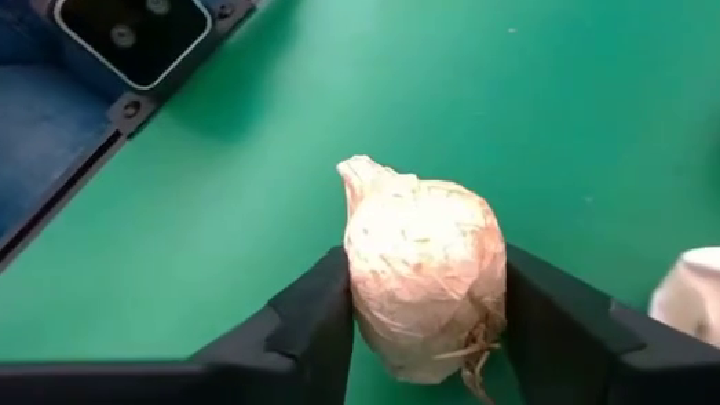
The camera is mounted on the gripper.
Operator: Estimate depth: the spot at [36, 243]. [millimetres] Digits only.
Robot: 201
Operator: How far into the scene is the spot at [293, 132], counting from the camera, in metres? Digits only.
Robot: 0.175
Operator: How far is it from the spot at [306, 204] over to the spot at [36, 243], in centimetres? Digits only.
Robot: 13.4
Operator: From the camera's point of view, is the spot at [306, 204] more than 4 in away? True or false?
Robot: true
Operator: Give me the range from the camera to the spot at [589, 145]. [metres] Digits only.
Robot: 0.130
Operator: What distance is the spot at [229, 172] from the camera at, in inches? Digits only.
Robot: 7.0
